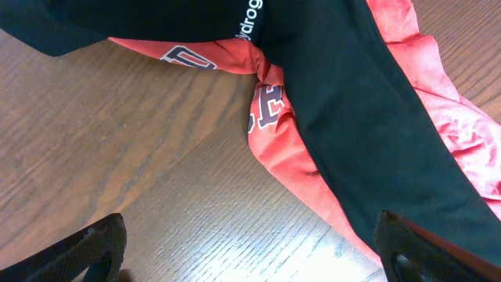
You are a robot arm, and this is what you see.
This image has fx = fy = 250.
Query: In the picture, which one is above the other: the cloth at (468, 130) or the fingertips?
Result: The cloth at (468, 130)
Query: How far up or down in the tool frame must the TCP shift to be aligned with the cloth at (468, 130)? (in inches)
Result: Down by 0.9 in
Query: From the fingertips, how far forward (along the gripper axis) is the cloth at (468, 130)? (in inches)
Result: ~6.3 in
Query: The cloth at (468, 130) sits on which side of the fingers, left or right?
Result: Right
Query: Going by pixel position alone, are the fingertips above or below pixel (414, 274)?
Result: Above
